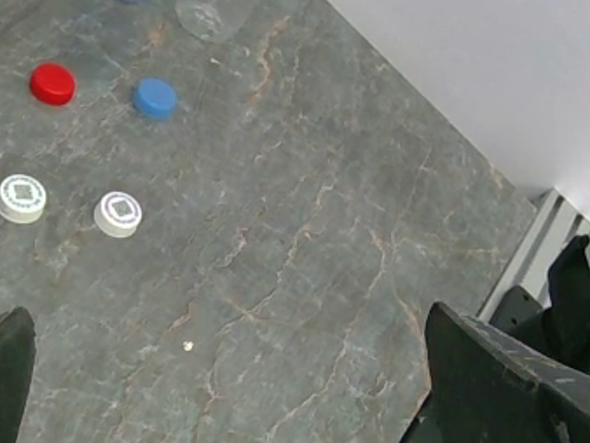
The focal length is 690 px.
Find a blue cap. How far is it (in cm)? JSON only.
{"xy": [154, 98], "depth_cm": 53.6}
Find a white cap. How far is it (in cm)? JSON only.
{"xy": [116, 211], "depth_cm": 45.7}
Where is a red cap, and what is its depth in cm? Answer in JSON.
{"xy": [49, 84], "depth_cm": 49.1}
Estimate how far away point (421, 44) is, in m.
0.787
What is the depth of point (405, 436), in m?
0.490
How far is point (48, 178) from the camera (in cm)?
45.9
